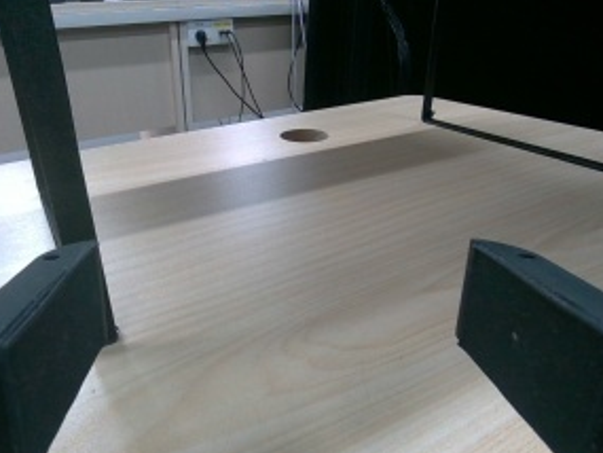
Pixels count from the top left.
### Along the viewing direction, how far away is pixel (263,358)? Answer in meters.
0.162 m.

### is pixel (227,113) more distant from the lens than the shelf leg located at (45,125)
Yes.

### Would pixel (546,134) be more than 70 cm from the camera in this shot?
No.

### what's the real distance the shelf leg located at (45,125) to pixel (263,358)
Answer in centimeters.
10.4 cm.

